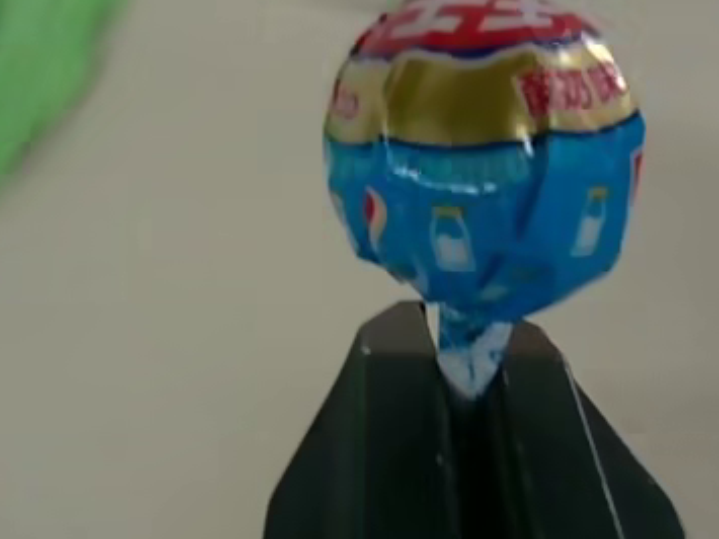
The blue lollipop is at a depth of 65 mm.
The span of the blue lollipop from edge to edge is 28 mm.
